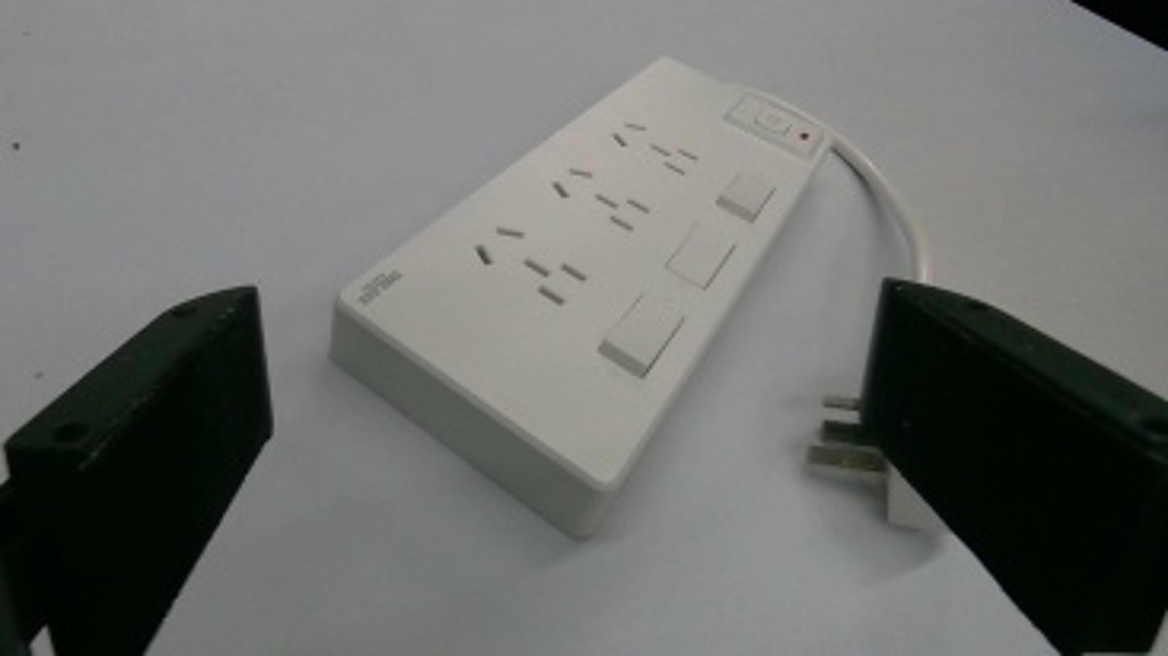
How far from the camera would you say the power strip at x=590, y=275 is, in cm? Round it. The depth is 20 centimeters.
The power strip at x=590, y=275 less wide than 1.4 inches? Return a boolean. false
